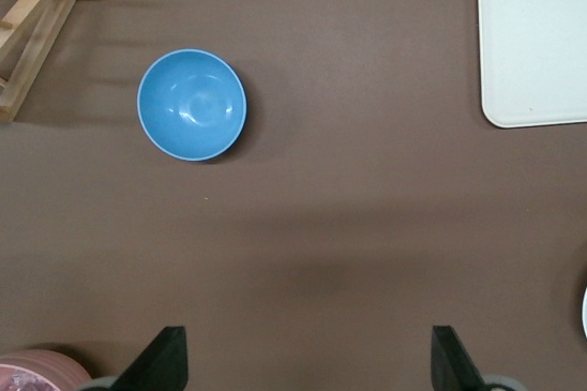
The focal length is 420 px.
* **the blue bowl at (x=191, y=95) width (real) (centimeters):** 13.1
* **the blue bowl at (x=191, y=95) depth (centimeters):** 54.4
